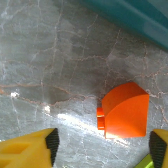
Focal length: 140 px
Would the tool's pointing direction hit within 4 cm of the sloped orange brick seen at (126,110)? True or false? true
How far is the sloped orange brick seen at (126,110) from where the picture was taken in centimeters? 8.9
